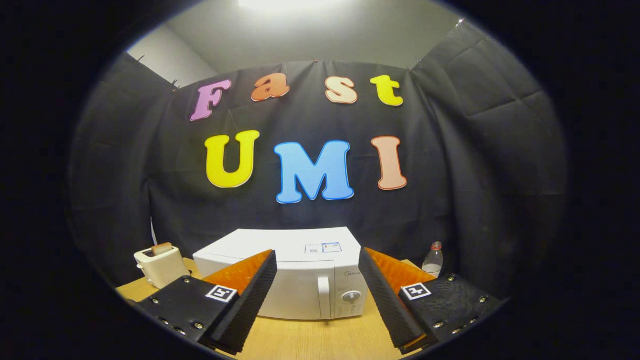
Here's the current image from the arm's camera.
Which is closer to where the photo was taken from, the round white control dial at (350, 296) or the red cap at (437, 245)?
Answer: the round white control dial
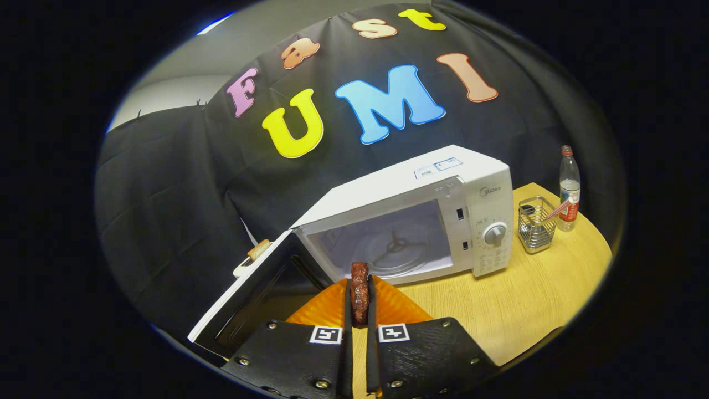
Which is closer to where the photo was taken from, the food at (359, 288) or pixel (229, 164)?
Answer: the food at (359, 288)
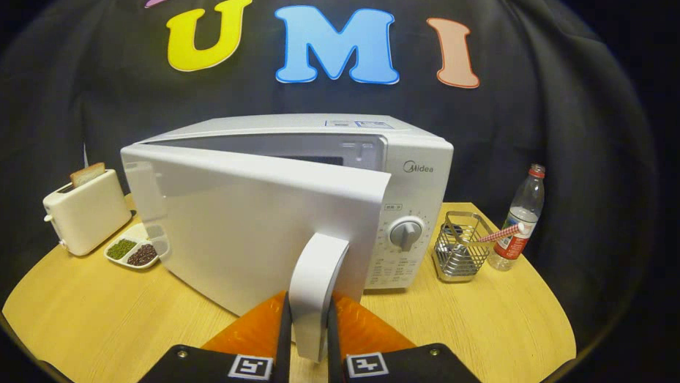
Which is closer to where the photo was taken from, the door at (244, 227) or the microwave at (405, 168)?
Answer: the door
